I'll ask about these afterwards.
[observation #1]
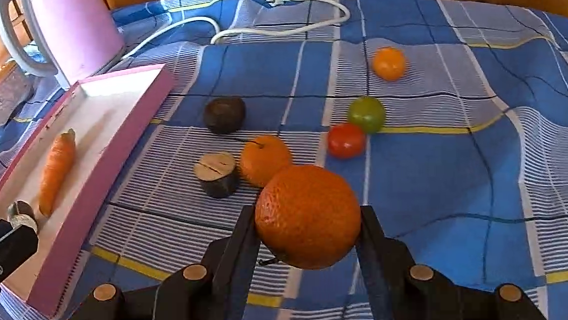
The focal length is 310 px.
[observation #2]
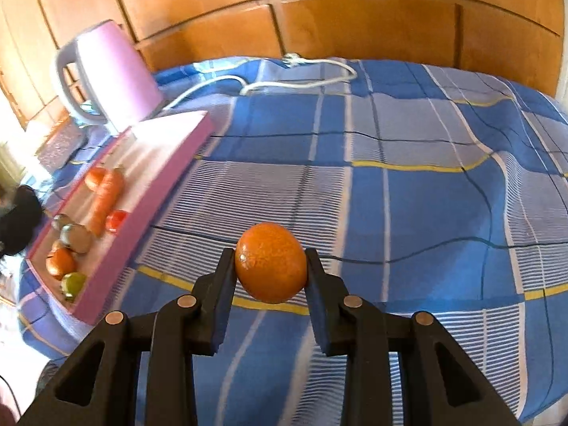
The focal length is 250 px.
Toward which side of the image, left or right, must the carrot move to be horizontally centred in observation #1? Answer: right
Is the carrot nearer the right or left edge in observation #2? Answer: left
